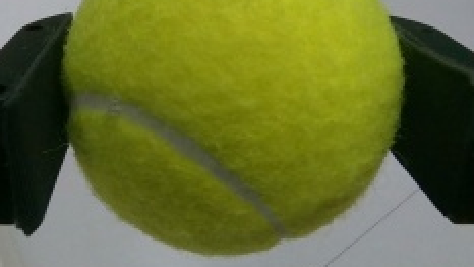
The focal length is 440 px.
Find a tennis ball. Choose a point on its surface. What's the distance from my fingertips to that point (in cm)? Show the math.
Where the fingertips would meet: pixel (214, 64), depth ≈ 10.8 cm
Tennis ball: pixel (232, 60), depth ≈ 7.2 cm
Forward = object depth − fingertip depth = 7.2 − 10.8 = -3.6 cm
Right of the fingertips ≈ 0.1 cm
Down from the fingertips ≈ 0.1 cm
Distance = √(forward² + right² + down²) = √((-3.6)² + 0.1² + 0.1²) = 3.6 cm
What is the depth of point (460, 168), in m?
0.081
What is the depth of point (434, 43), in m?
0.093
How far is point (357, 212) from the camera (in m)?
0.253
